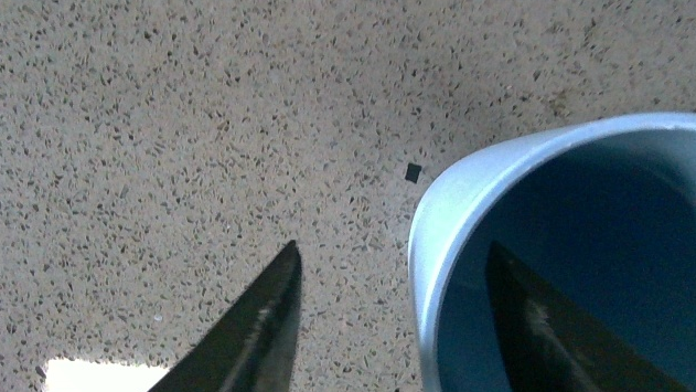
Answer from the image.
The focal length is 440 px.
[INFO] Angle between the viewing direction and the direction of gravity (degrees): 4 deg
